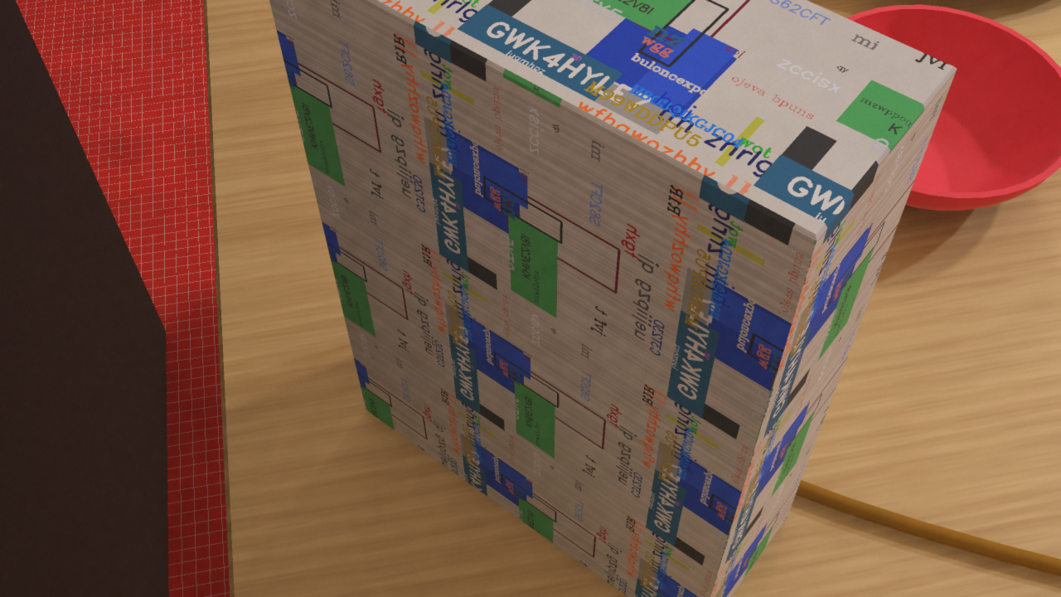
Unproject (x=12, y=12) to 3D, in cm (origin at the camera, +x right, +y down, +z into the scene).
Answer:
(-40.7, -22.4, 91.4)

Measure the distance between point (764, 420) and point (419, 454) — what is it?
0.192m

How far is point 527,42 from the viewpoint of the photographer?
25.2 cm

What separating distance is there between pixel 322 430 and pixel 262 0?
0.259 metres

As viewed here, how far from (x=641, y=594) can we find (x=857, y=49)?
212 mm

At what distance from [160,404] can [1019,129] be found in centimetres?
93.5

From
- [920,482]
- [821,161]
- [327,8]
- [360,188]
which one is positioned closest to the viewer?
[821,161]

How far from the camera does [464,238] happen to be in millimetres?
307

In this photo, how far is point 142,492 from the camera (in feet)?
3.533

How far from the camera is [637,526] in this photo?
35.8 cm

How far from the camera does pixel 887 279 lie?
485mm

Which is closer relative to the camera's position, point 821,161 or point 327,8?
point 821,161

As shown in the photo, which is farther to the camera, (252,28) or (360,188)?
(252,28)

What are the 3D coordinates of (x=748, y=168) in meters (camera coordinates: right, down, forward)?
(0.043, -0.026, 0.230)

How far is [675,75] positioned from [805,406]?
11.4cm

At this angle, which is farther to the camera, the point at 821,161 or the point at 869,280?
the point at 869,280

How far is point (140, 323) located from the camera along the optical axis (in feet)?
3.865

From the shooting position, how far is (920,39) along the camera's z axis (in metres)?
0.541

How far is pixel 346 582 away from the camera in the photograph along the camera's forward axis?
407 mm

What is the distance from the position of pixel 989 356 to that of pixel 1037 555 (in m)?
0.087

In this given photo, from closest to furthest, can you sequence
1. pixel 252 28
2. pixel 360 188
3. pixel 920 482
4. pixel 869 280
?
1. pixel 869 280
2. pixel 360 188
3. pixel 920 482
4. pixel 252 28

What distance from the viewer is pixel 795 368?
273mm

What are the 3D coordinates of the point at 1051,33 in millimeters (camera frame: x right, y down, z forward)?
(257, -131, 574)
